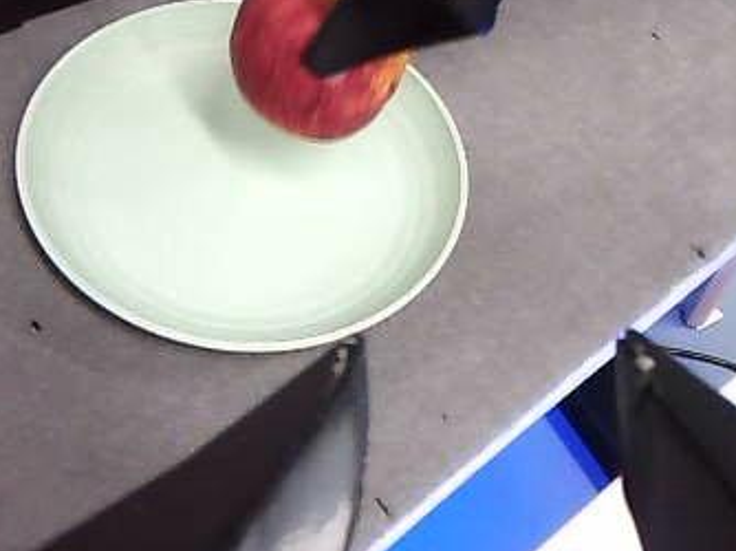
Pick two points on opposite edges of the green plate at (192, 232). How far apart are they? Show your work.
True size ≈ 19.7 cm
Edges: (28, 100), (442, 265)
Size in pixels = √((442 - 28)² + (265 - 100)²) = 446 px
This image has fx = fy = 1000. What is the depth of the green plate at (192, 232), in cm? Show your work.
Distance from the camera = focal length · true size / size in pixels = 1000 · 19.7 / 446 = 44.2 cm
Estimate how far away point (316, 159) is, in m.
0.489
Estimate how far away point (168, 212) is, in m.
0.451
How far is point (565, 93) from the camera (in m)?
0.574
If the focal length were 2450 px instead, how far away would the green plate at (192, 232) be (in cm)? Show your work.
Distance from the camera = focal length · true size / size in pixels = 2450 · 19.7 / 446 = 108.2 cm
